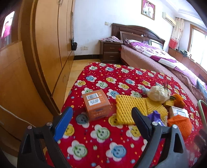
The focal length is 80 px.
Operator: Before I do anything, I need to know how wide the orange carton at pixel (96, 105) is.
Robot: about 4.5 cm
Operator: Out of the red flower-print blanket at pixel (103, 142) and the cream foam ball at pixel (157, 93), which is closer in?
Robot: the red flower-print blanket
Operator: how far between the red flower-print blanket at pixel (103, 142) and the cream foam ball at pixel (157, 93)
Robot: about 18.2 cm
